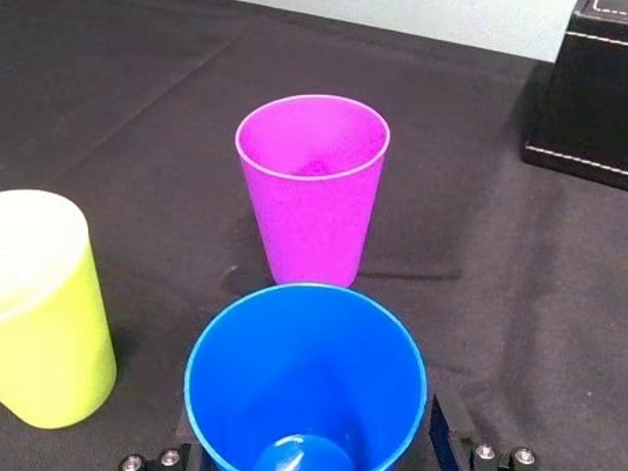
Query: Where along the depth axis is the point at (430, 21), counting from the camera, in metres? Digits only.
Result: 0.743
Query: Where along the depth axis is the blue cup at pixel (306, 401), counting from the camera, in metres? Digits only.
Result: 0.199
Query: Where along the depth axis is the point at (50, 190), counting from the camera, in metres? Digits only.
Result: 0.326
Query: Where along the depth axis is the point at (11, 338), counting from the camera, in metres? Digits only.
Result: 0.161
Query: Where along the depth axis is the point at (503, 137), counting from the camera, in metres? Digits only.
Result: 0.372
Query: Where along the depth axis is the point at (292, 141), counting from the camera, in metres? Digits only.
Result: 0.259
